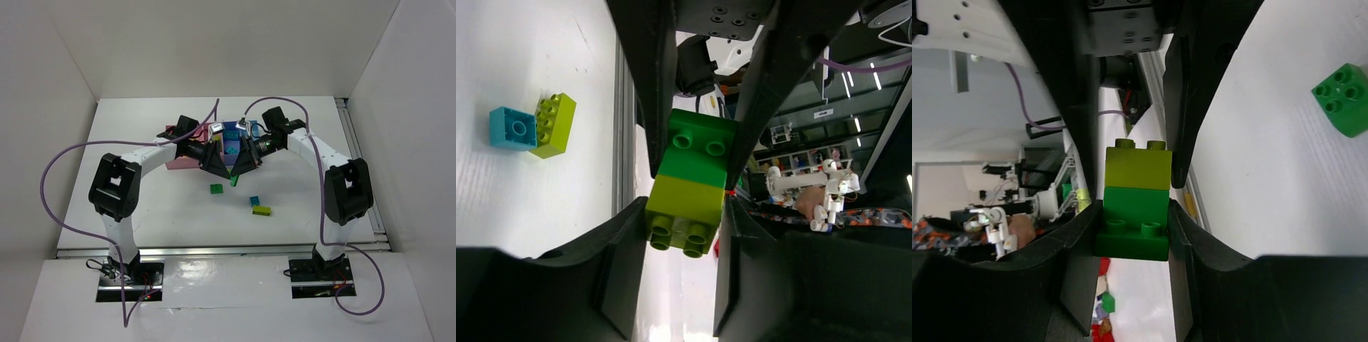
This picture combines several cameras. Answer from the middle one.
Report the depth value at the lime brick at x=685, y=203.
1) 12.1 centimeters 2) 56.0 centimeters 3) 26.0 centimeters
1)
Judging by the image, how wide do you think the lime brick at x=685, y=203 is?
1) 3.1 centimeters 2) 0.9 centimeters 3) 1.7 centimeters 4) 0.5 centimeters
1)
